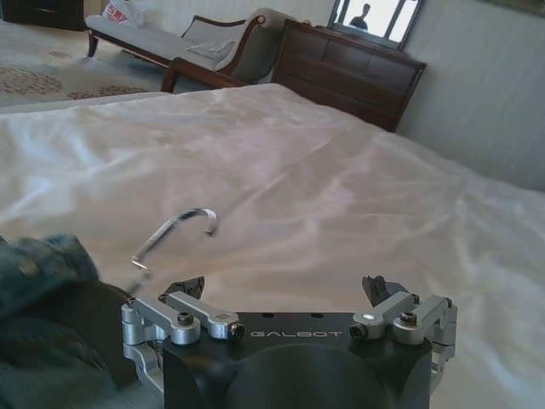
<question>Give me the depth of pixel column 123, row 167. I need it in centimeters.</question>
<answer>52cm</answer>
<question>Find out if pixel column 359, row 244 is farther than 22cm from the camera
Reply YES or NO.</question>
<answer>YES</answer>
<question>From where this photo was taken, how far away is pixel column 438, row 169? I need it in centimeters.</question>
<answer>109cm</answer>
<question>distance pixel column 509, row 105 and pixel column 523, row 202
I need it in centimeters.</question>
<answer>212cm</answer>
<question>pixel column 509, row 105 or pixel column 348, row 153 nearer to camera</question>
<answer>pixel column 348, row 153</answer>
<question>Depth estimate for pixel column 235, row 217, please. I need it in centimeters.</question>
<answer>50cm</answer>
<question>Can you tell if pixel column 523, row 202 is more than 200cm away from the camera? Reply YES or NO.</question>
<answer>NO</answer>
